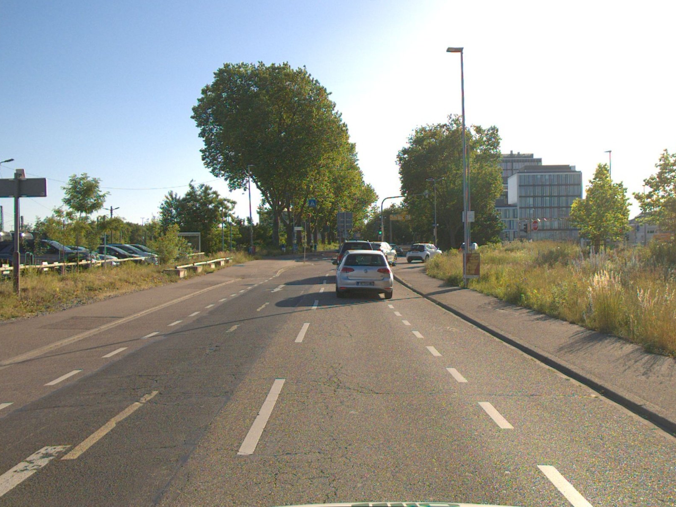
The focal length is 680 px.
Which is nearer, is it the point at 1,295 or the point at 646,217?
the point at 1,295

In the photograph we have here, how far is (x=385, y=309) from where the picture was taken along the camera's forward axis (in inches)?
701

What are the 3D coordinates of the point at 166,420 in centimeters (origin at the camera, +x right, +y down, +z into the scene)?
(-160, 148, 646)

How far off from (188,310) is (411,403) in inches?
520

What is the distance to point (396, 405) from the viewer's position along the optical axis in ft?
22.6

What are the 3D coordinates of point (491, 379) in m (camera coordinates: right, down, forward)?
(1.91, 1.49, 8.40)

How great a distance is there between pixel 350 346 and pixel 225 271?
3395 cm

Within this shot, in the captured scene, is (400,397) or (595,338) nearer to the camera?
(400,397)

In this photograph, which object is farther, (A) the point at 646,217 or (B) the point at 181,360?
(A) the point at 646,217

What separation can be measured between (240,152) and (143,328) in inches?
2636

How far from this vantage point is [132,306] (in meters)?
20.3

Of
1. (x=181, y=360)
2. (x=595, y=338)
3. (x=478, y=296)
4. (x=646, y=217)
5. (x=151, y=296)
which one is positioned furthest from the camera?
(x=646, y=217)

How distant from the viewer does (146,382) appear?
27.7 feet

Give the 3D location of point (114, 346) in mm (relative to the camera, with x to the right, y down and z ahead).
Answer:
(-3947, 1565, 12265)

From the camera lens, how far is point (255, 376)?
841 centimetres

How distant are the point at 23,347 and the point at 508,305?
11.5 m

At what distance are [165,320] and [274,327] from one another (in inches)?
162

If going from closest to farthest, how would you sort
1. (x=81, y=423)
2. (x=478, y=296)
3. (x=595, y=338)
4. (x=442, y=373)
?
(x=81, y=423) < (x=442, y=373) < (x=595, y=338) < (x=478, y=296)

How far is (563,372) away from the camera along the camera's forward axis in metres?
8.96

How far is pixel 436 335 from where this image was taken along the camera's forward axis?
12632 millimetres

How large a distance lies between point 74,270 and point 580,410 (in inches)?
887

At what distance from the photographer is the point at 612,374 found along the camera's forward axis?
8.37 m

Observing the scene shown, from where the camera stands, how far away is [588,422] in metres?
6.28
